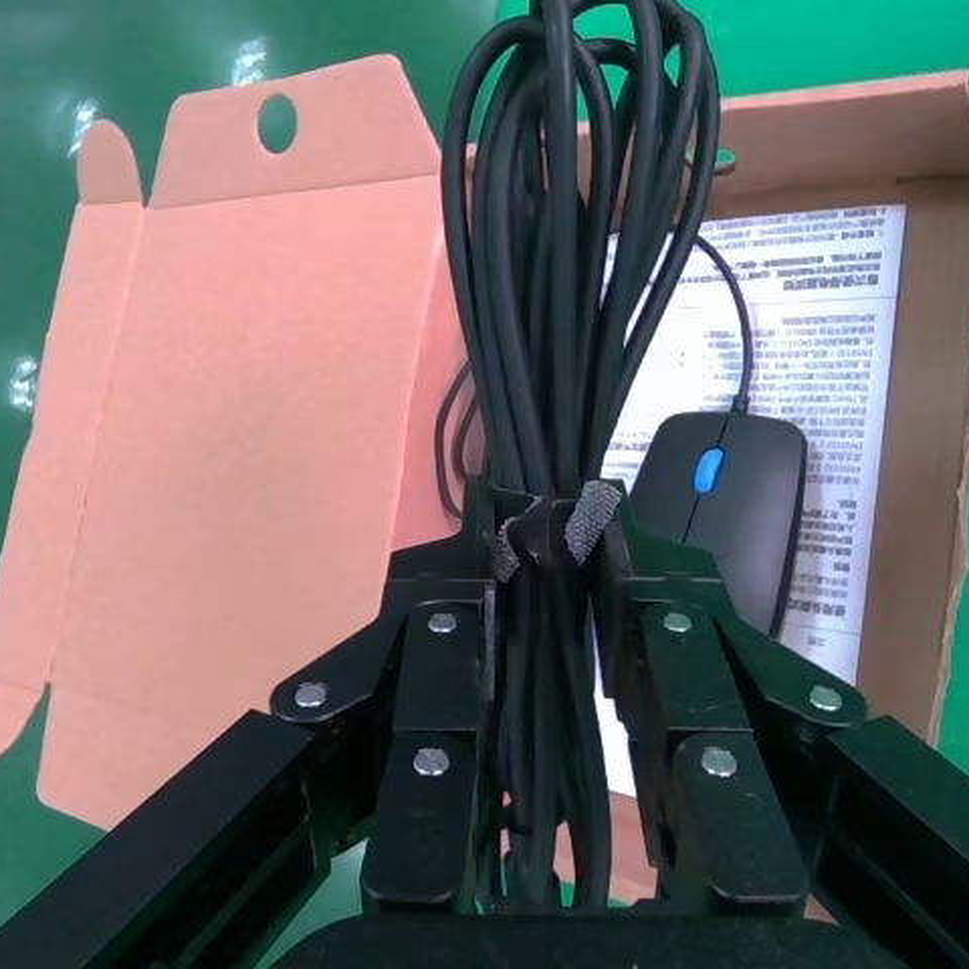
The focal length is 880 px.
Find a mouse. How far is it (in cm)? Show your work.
Position in the image: (727, 505)
Edges: (661, 425), (806, 453)
Span in pixels = sqrt((806 - 661)^2 + (453 - 425)^2) = 148 px
Actual span: about 4.9 cm
Depth = focal length * actual span / span in pixels = 880 * 4.9 / 148 = 29.1 cm
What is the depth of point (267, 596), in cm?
37.3
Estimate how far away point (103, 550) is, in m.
0.433
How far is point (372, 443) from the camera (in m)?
0.358
